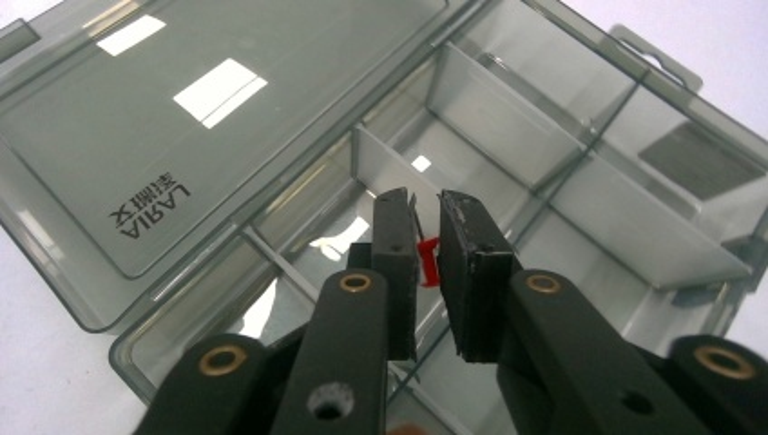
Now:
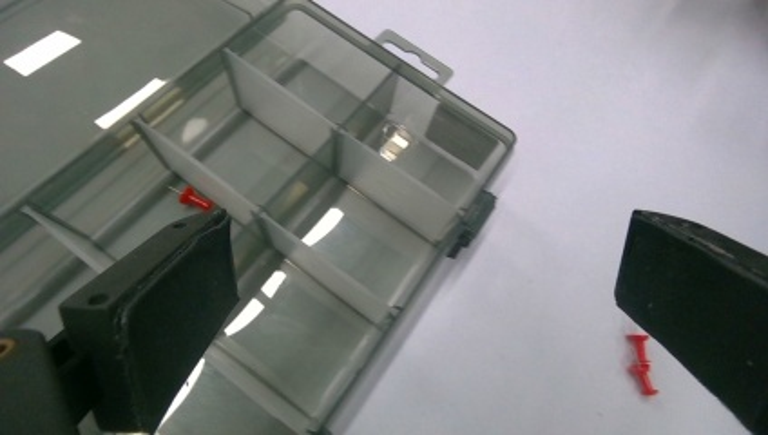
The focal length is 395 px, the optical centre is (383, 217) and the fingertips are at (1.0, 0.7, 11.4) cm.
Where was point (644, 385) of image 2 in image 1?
out of view
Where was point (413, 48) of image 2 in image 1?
[653, 49]
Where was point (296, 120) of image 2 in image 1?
[504, 126]
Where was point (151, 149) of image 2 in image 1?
[351, 154]
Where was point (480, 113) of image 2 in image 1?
[751, 136]
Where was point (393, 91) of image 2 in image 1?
[625, 103]
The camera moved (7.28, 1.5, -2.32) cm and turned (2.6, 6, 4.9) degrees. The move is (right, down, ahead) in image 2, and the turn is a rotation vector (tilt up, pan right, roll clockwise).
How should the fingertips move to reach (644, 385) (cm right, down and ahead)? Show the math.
In image 1: out of view, so can't triangulate
Depth by eye ≈ 18.6 cm
Right of the camera = (x − centre x) × depth ÷ focal length = (644 − 383) × 18.6 ÷ 395 = 12.3 cm
Down from the camera = (y − centre y) × depth ÷ focal length = (385 − 217) × 18.6 ÷ 395 = 7.9 cm
Offset = (right, down, depth) − fingertips = (12.3, 7.9, 18.6) − (1.0, 0.7, 11.4) = (11.3, 7.2, 7.2) cm
If I closed now, would that point be between the fingertips? no
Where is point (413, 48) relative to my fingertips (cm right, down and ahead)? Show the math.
In image 1: (653, 49)
Lens distortion: small
Corrected for the turn = (653, 49) rotated by (-2.6, -6, -4.9) degrees = (579, 60)
Shift in x = 579 − 413 = 166 px
Pixels from centre = 579 − 383 = 196 px
Depth = (focal length × move right − pixels from centre × move ahead) ÷ shift = (395 × 7.28 − 196 × (-2.32)) ÷ 166 = (2875.6 − (-454.72)) ÷ 166 = 3330.32 ÷ 166 = 20.1 cm
Right of the camera = (x − centre x) × depth ÷ focal length = (413 − 383) × 20.1 ÷ 395 = 1.5 cm
Down from the camera = (y − centre y) × depth ÷ focal length = (48 − 217) × 20.1 ÷ 395 = -8.6 cm
Offset = (right, down, depth) − fingertips = (1.5, -8.6, 20.1) − (1.0, 0.7, 11.4) = (0.5, -9.3, 8.7) cm
If I closed now, would that point be between the fingertips? no
